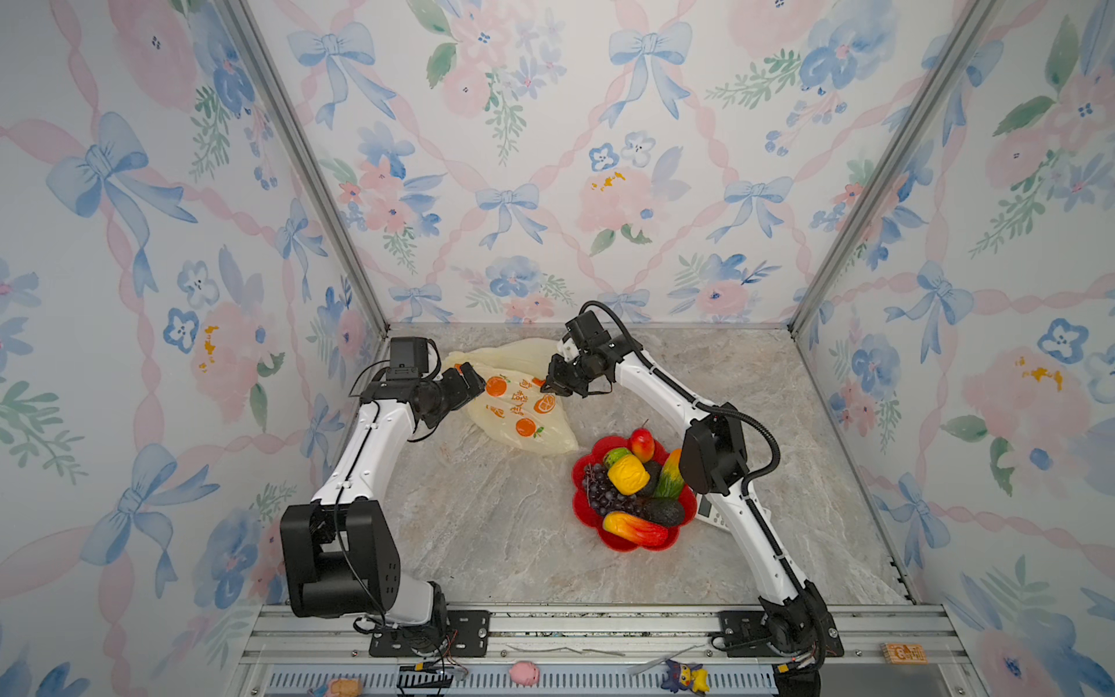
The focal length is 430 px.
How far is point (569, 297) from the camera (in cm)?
122.0
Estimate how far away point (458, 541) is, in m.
0.863
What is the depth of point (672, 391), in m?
0.695
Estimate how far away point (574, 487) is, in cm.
89.7
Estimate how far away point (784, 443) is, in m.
1.011
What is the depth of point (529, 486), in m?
0.937
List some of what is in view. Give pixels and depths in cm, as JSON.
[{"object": "red yellow mango", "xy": [628, 526], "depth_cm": 81.0}, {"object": "yellow lemon", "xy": [629, 475], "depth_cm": 83.3}, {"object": "dark avocado", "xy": [666, 510], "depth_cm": 82.9}, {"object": "purple grape bunch", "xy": [601, 493], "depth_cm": 88.3}]
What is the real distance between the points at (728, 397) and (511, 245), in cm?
66.7
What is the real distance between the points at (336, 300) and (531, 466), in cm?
62.0
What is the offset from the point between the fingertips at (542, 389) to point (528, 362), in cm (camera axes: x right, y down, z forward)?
-3.7, -6.4, 6.2
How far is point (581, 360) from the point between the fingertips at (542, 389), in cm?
16.2
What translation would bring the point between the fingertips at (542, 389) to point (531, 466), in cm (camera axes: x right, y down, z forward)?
-2.2, 16.9, -3.2
